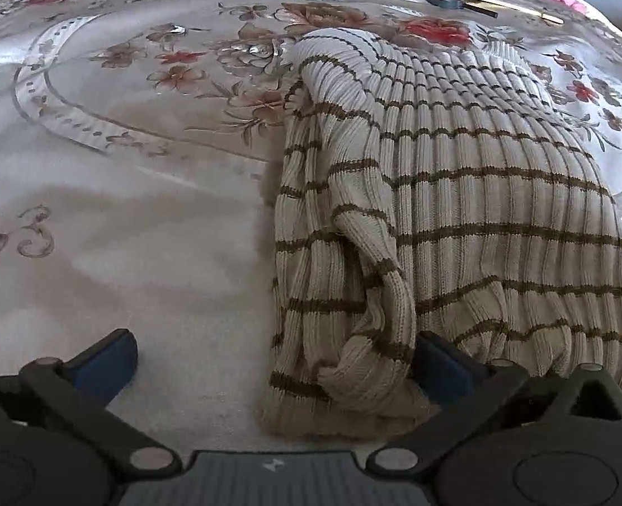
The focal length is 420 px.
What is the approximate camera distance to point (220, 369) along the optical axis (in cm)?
15.3

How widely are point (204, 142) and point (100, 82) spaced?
12.2 cm

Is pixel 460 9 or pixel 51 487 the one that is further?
pixel 460 9

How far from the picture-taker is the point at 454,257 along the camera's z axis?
0.160 metres

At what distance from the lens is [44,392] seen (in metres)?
0.075

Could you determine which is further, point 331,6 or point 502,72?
point 331,6

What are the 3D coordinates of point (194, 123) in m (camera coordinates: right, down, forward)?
(-0.071, -0.080, 0.242)

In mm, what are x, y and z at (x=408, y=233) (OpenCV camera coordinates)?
(38, -8, 161)

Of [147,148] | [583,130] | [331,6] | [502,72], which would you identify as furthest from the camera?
[331,6]

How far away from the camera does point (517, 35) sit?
0.445m

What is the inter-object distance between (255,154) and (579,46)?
0.525 metres

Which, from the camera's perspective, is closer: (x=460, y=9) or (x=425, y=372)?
(x=425, y=372)

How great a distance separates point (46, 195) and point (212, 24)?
255 mm

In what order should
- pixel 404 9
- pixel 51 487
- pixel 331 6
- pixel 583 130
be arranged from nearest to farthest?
pixel 51 487, pixel 583 130, pixel 331 6, pixel 404 9

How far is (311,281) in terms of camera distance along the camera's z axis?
0.151 m

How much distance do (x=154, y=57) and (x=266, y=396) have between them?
291 mm

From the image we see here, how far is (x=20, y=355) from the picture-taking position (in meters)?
0.135

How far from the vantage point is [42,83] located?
0.862 feet

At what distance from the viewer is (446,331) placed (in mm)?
144

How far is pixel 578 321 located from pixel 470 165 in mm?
83

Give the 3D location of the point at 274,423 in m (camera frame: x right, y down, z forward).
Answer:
(-0.012, 0.058, 0.133)

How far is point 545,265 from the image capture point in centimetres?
16.2

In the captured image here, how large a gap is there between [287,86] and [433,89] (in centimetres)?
10.6
